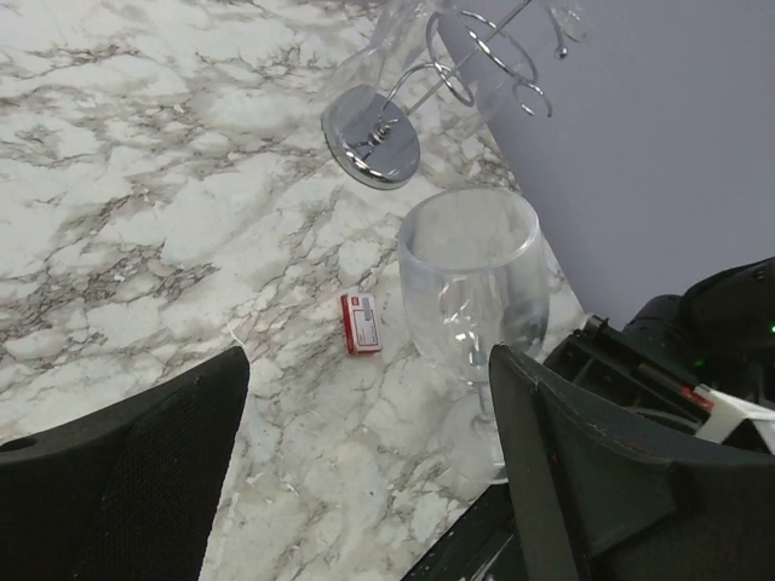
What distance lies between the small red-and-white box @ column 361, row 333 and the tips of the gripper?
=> approx. 392 millimeters
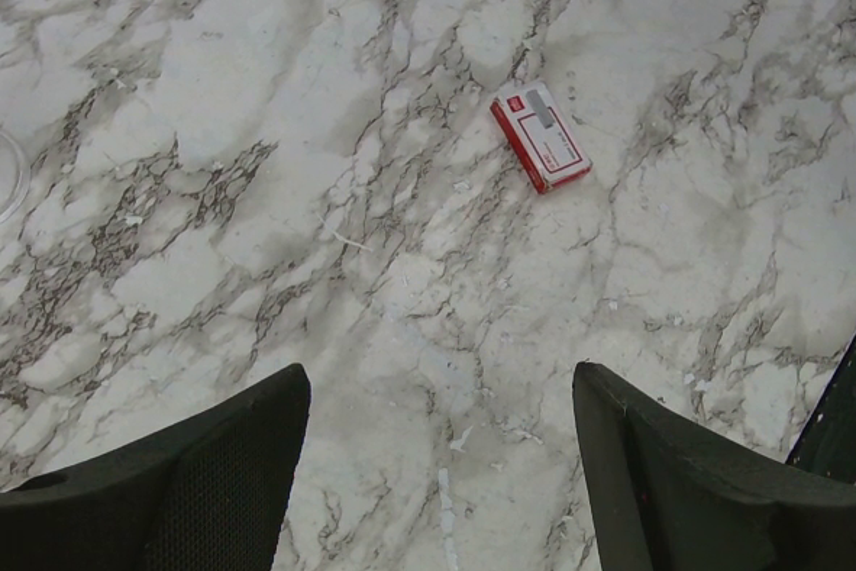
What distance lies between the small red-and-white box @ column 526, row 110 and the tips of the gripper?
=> approx. 266 millimeters
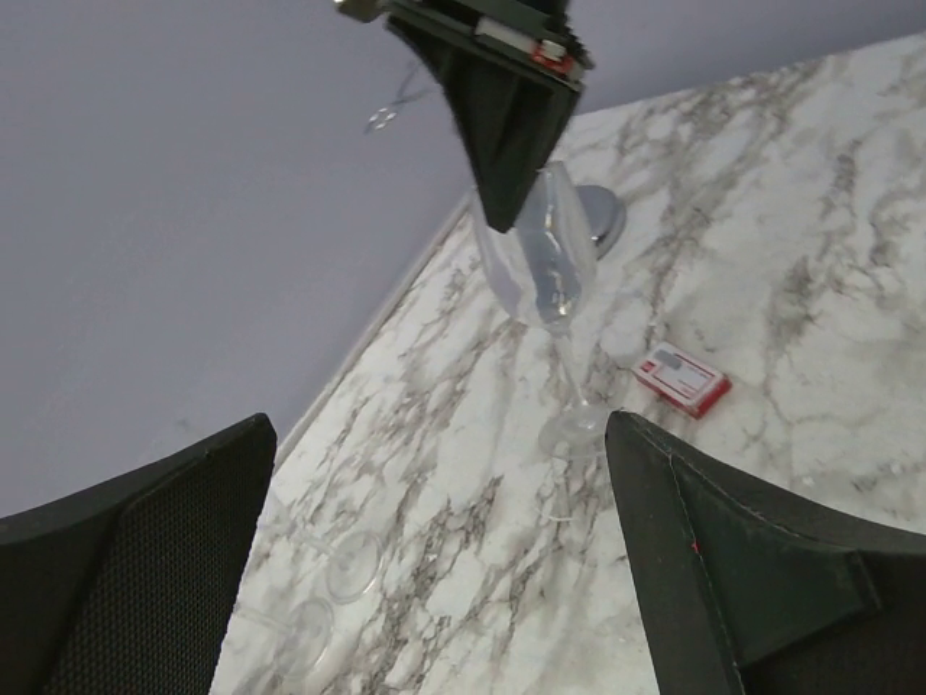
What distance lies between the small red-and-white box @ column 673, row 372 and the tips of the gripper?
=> approx. 335 millimeters
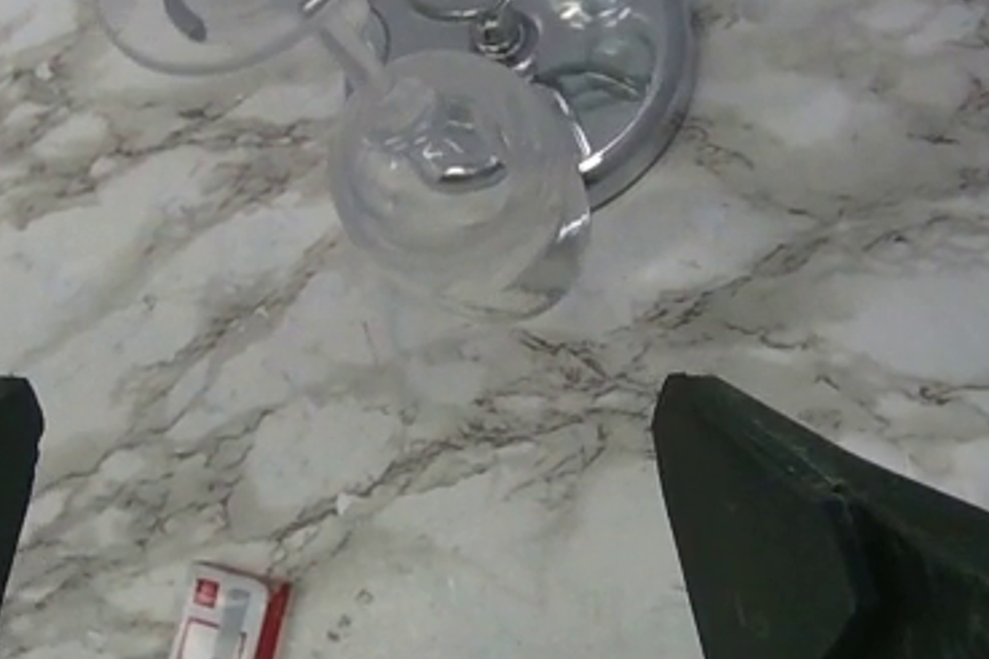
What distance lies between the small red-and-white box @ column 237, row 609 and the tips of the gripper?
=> approx. 282 millimeters
